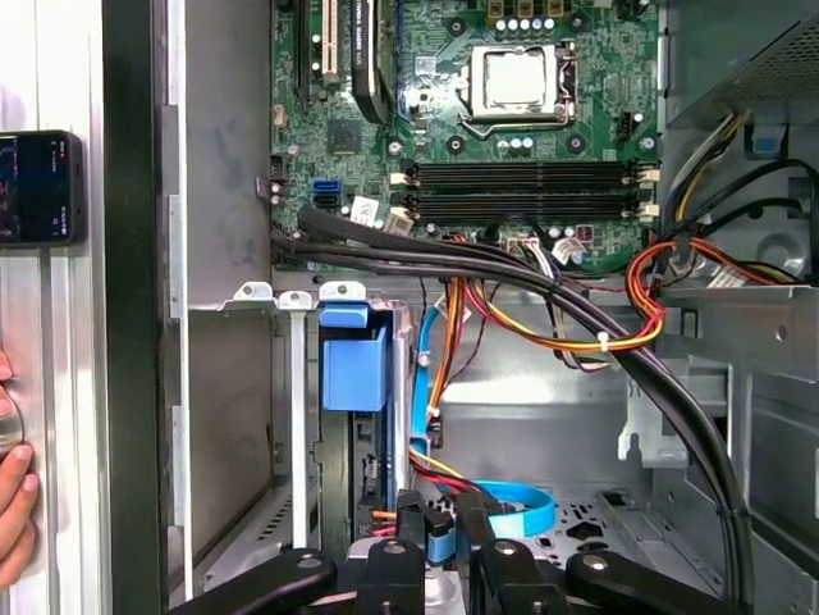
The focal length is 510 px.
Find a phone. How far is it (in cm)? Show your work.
Location: (41, 160)
Endpoints: (42, 131), (42, 246)
Size in the image = 246 - 131 = 115 px
Physical size ~ 8.0 cm
Depth = focal length * physical size / size in the image = 510 * 8.0 / 115 = 35.5 cm
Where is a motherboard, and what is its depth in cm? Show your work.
Location: (481, 121)
Endpoints: (271, 135), (657, 135)
Size in the image = 657 - 271 = 386 px
Physical size ~ 24.6 cm
Depth = focal length * physical size / size in the image = 510 * 24.6 / 386 = 32.5 cm
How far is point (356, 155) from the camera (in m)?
0.329
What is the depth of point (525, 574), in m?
0.094
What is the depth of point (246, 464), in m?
0.292
